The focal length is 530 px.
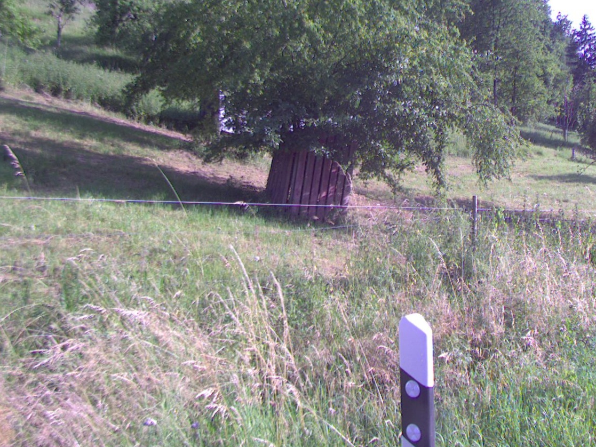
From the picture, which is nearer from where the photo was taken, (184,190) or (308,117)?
(308,117)

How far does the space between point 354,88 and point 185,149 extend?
799 cm

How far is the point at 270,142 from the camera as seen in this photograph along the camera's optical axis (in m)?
8.62

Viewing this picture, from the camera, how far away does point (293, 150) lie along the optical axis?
10.5m

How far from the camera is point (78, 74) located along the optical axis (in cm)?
2568

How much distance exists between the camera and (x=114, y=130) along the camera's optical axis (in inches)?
658

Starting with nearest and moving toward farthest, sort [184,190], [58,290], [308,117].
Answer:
[58,290] → [308,117] → [184,190]

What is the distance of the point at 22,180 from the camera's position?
890 cm

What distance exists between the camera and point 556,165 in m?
34.9

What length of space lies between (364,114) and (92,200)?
5.01m

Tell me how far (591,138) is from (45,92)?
2273 centimetres

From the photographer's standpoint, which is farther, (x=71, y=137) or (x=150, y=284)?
(x=71, y=137)

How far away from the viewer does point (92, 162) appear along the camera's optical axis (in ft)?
38.1

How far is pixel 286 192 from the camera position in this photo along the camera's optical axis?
10662mm

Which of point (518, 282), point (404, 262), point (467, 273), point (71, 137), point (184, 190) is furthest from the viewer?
point (71, 137)

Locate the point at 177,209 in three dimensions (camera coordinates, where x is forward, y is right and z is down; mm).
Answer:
(9002, -1936, -219)

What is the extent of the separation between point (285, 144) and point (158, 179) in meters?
2.88

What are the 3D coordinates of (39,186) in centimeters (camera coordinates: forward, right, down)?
(903, -405, -57)

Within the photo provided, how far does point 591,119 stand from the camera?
18.8 metres

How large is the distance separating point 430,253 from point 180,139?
14800 mm

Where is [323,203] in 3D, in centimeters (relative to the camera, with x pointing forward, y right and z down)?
(1088, 55, -40)

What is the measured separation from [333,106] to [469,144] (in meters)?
2.81

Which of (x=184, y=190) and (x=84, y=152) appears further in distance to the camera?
(x=84, y=152)
